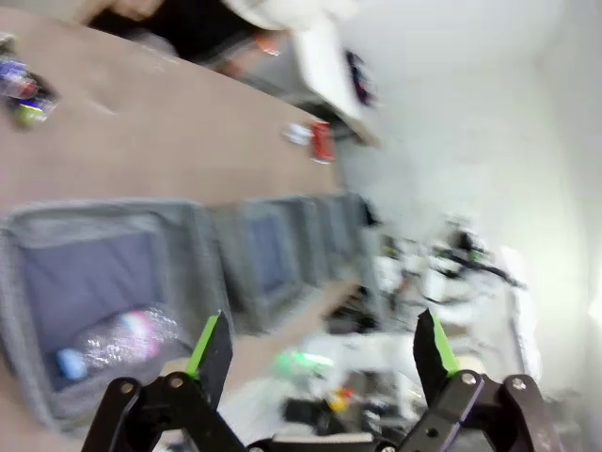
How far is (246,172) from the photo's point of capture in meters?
0.696

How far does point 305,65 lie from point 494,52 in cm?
258.5

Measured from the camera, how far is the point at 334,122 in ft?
11.017

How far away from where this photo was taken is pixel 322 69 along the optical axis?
1.330 m

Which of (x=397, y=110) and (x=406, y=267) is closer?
(x=406, y=267)

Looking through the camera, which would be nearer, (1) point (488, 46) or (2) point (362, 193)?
(1) point (488, 46)

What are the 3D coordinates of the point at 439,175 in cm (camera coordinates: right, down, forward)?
(141.3, -58.9, 336.4)

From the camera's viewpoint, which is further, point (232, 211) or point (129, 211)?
point (232, 211)

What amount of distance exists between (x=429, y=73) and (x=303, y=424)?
348.4 cm

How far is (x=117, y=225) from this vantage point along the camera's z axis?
38.8 centimetres

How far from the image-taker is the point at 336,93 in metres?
1.445

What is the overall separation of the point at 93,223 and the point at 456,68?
3657mm

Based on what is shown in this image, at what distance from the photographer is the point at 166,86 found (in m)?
0.507

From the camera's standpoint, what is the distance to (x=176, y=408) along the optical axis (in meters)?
0.085

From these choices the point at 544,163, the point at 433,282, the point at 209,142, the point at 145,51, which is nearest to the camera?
the point at 145,51

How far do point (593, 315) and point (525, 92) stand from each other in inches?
94.38

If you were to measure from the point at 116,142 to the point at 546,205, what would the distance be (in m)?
3.671

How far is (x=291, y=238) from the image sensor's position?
785 millimetres

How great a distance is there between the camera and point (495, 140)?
10.028 ft

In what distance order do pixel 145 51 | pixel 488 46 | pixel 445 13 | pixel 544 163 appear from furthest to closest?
pixel 544 163, pixel 488 46, pixel 445 13, pixel 145 51

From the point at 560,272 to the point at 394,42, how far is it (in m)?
2.798

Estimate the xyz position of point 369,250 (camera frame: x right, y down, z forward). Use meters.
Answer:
(0.379, 0.109, 1.997)

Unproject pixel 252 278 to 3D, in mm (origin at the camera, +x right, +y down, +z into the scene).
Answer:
(-81, 71, 513)
